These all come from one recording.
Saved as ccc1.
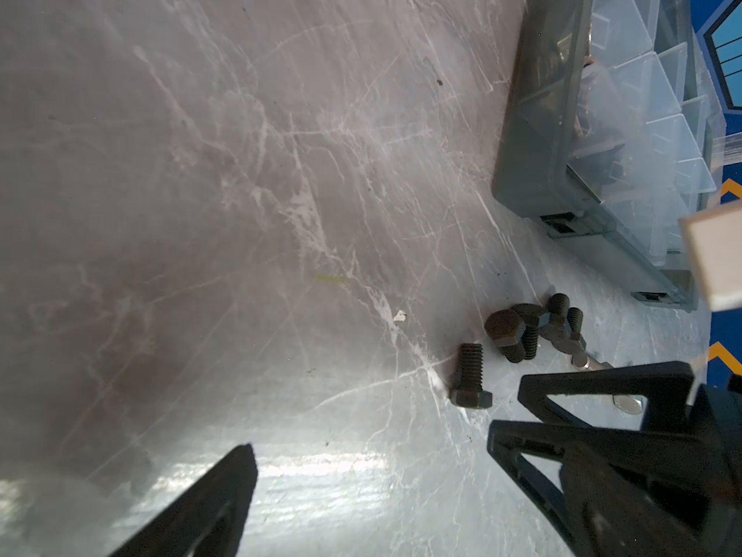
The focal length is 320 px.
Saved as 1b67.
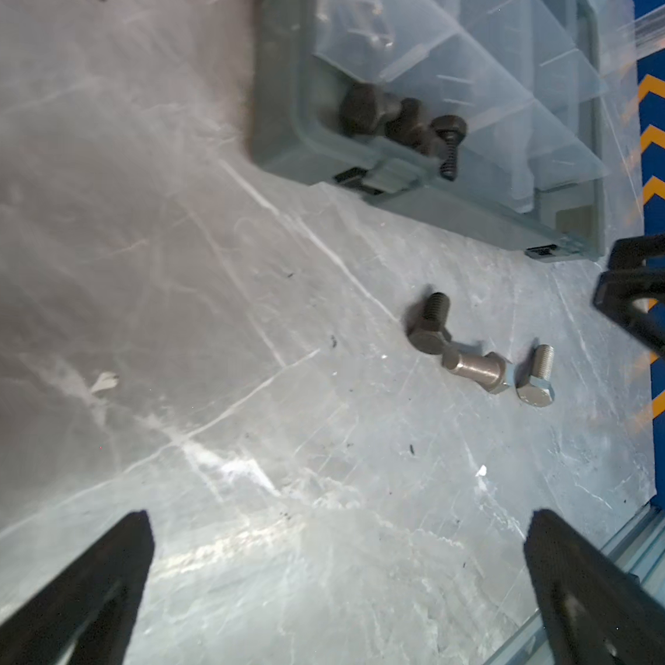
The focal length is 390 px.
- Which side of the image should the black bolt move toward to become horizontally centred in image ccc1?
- left
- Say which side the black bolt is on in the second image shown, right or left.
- right
